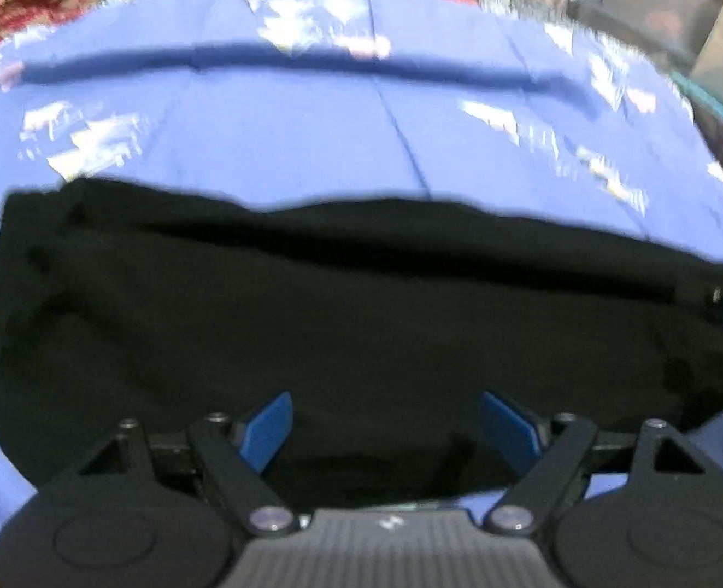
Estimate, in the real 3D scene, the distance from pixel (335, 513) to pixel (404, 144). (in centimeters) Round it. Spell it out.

Thirty-nine centimetres.

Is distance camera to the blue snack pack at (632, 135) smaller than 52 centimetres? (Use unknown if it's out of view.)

unknown

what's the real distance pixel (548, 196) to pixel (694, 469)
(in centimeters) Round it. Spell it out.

Thirty-six centimetres.

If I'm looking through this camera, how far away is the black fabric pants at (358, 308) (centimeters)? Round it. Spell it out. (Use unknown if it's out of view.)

Twenty-two centimetres.

